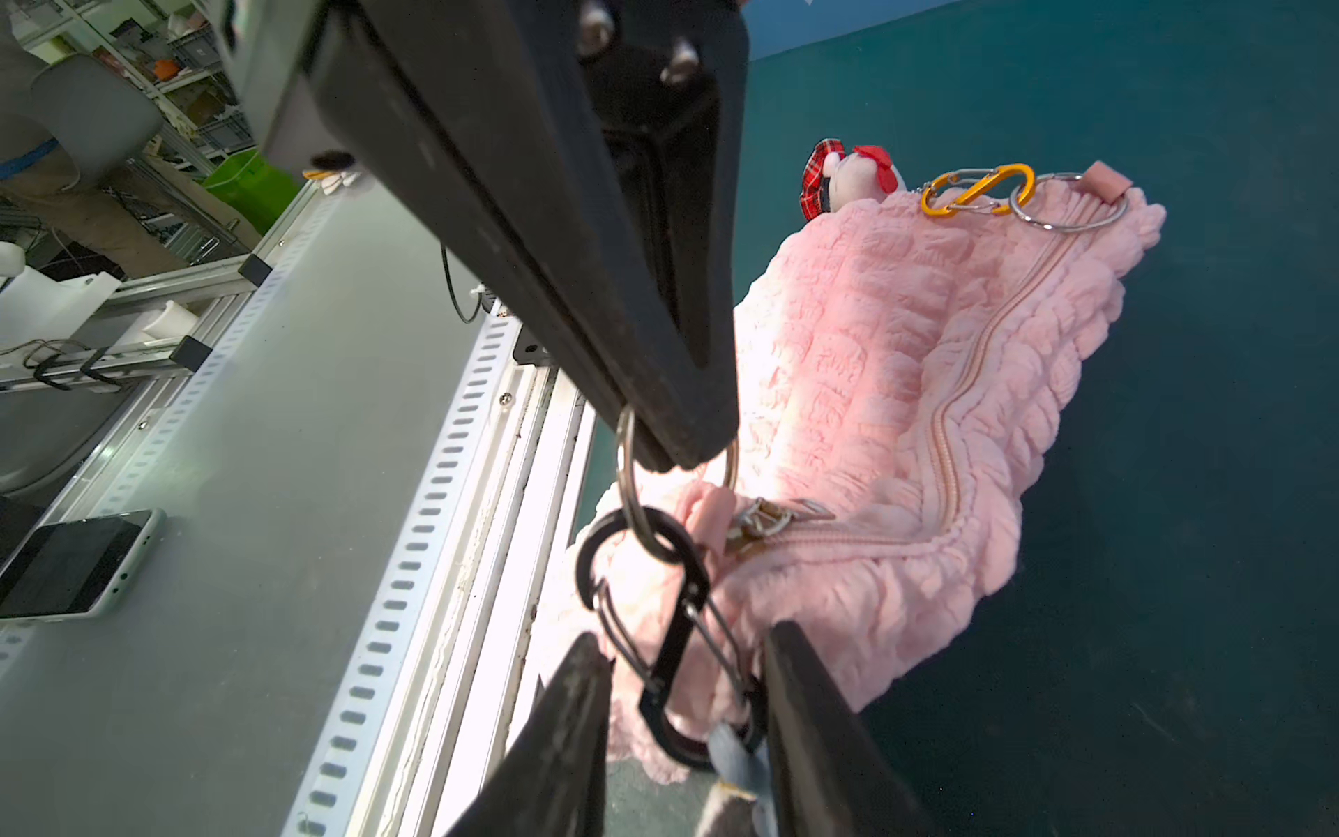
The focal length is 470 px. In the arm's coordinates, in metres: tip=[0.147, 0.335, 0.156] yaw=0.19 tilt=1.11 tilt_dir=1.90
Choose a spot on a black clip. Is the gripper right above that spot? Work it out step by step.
Black clip: pixel (681, 748)
Where the gripper would land: (693, 671)
Gap right in the image ≈ -0.003 m
Gap up in the image ≈ -0.013 m
Image right, in the arm's axes = (cos(yaw), sin(yaw)) = (cos(0.19), sin(0.19)) = (0.982, 0.189)
Image up, in the arm's axes = (-sin(yaw), cos(yaw)) = (-0.189, 0.982)
Move = gap right * image right + gap up * image up = -0.003 * (0.982, 0.189) + (-0.013) * (-0.189, 0.982) = (0.000, -0.013) m
New position = tip + move = (0.147, 0.335) + (0.000, -0.013) = (0.147, 0.322) m
Distance to move = sqrt(0.000^2 + (-0.013)^2) = 0.013 m
Lined up (within 0.02 m)? 0.013 < 0.02, so yes
